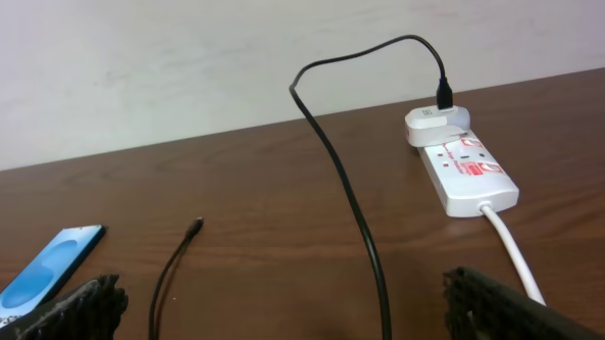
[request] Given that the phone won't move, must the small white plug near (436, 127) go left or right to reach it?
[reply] Left
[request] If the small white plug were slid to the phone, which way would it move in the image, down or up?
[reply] Down
